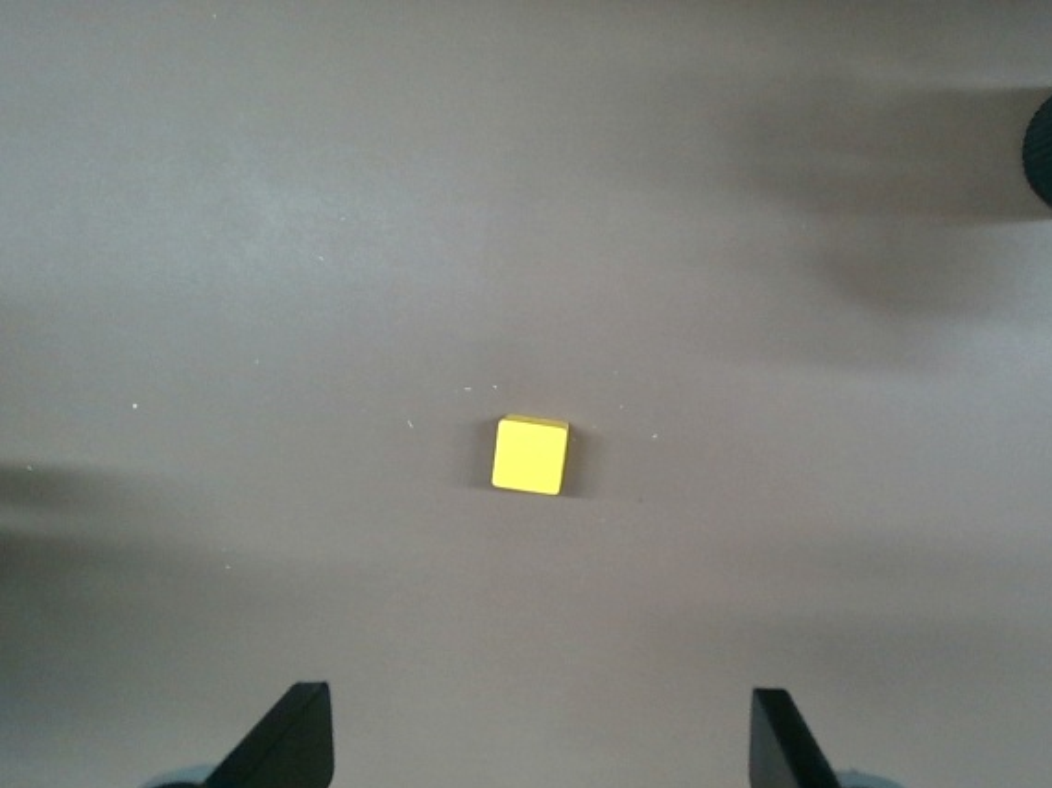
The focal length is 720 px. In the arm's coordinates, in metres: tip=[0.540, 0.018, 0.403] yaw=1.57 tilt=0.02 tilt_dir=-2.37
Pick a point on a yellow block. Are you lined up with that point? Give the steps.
Yellow block: at (530, 443)
Where the gripper would land: (584, 469)
Error right in the image ≈ -0.038 m
Error up in the image ≈ 0.026 m
Image right, in the arm's axes = (cos(yaw), sin(yaw)) = (cos(1.57), sin(1.57)) = (0.001, 1.000)
Image up, in the arm's axes = (-sin(yaw), cos(yaw)) = (-1.000, 0.001)
Move = error right × image right + error up × image up = -0.038 × (0.001, 1.000) + 0.026 × (-1.000, 0.001) = (-0.026, -0.038) m
Target = tip + move = (0.540, 0.018) + (-0.026, -0.038) = (0.514, -0.020) m
Length of the move = √((-0.026)² + (-0.038)²) = 0.046 m
Lined up (within 0.02 m)? 0.046 ≥ 0.02, so no
